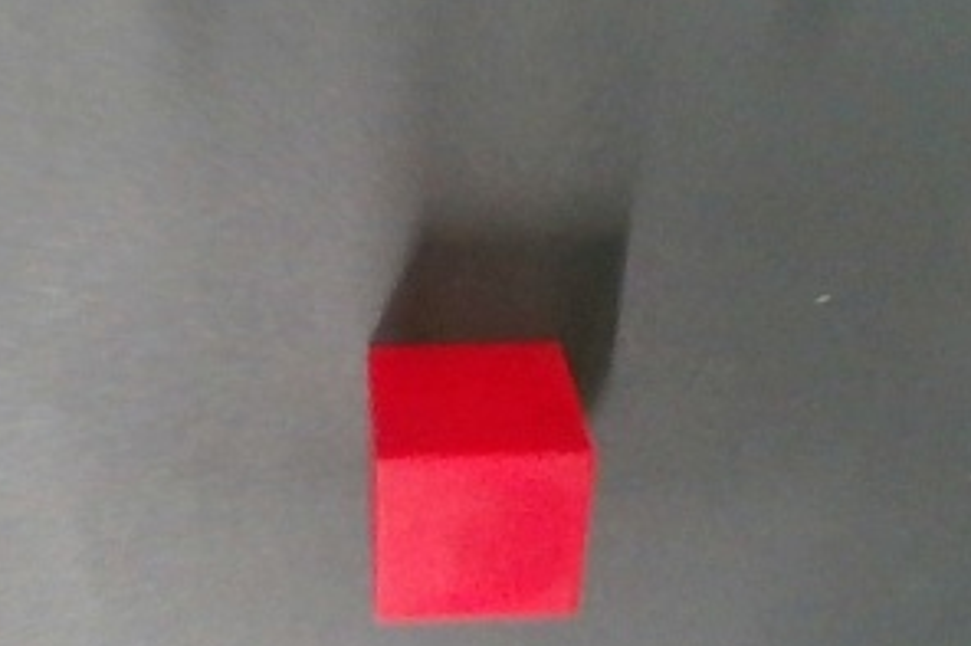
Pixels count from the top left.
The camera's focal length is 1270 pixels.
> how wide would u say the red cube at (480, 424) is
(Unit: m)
about 0.034 m
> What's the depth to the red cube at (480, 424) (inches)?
about 8.1 in
